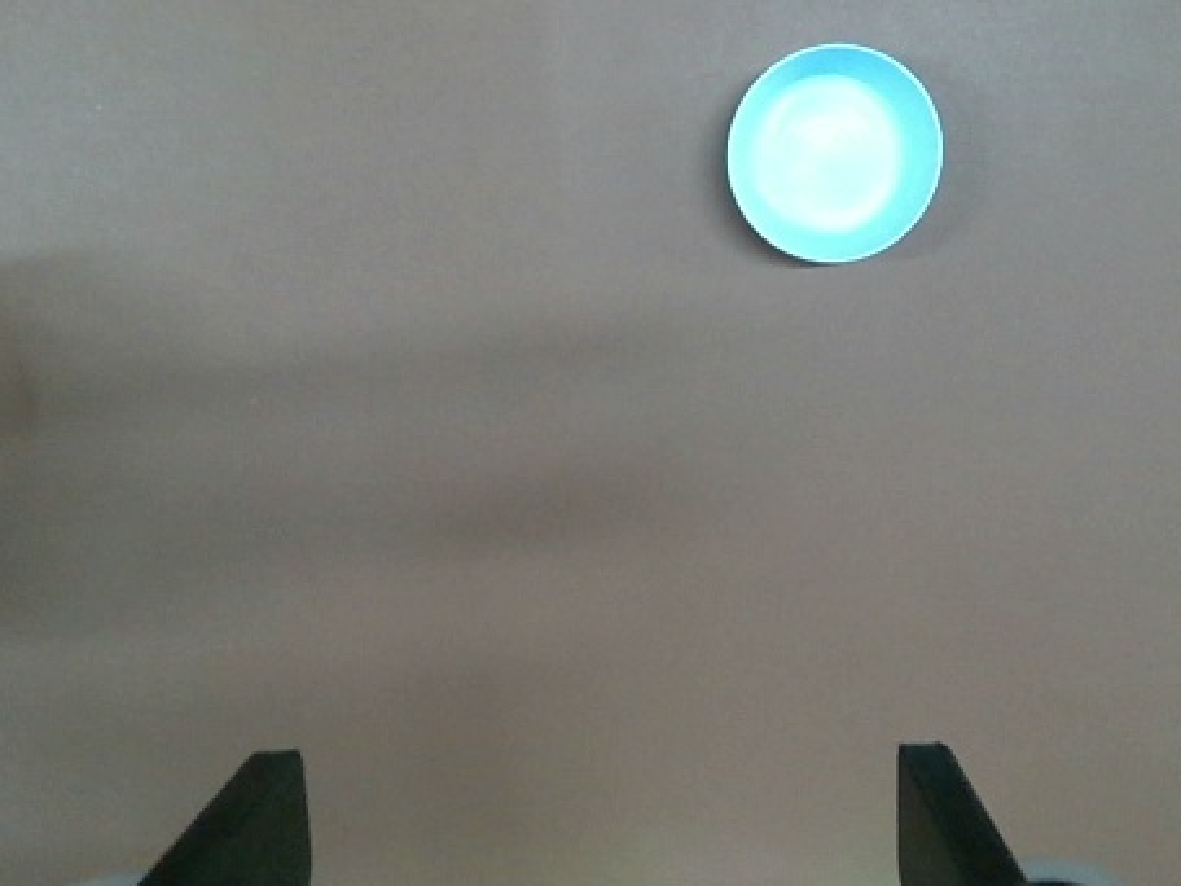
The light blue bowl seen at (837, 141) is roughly 12.2 centimeters across.
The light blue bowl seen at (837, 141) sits 59.9 centimeters from the camera.
